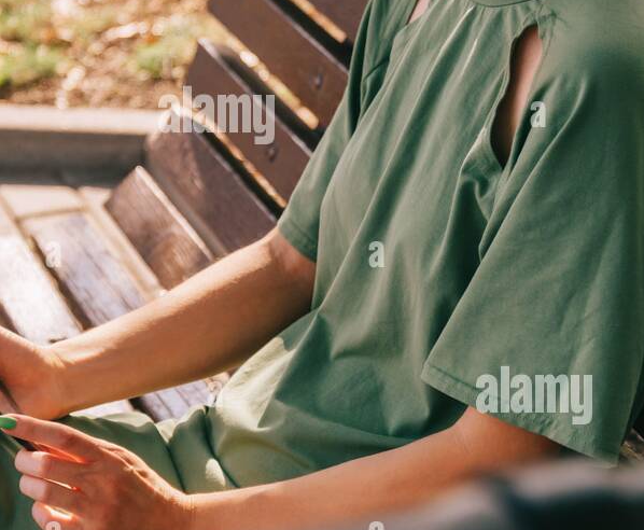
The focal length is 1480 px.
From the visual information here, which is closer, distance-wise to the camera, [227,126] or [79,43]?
[227,126]

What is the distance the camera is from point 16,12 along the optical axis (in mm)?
5338

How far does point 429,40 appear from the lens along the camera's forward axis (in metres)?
2.26

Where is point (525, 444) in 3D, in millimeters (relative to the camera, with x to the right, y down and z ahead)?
(251, 222, 1885)

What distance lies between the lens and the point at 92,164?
4560 mm

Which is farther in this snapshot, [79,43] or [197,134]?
[79,43]

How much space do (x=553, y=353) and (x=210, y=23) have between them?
3698mm

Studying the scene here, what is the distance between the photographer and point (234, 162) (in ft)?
11.6

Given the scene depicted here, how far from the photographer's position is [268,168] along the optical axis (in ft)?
10.9

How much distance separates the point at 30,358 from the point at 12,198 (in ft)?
6.95

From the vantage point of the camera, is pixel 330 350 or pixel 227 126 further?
pixel 227 126

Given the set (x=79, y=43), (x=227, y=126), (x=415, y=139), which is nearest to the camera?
(x=415, y=139)

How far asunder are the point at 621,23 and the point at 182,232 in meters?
1.76

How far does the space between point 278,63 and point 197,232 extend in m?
0.45

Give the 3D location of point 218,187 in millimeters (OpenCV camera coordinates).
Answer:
(-243, -180, 3458)

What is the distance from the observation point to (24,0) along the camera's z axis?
5386 millimetres

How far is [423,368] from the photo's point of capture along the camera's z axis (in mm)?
1966

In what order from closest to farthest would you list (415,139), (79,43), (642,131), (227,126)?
(642,131)
(415,139)
(227,126)
(79,43)

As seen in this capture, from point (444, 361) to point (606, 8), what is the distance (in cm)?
50

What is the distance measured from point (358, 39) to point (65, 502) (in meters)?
0.95

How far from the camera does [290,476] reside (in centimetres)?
222

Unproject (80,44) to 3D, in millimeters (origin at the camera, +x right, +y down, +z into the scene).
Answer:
(-857, -780, 5185)

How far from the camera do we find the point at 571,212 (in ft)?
5.96
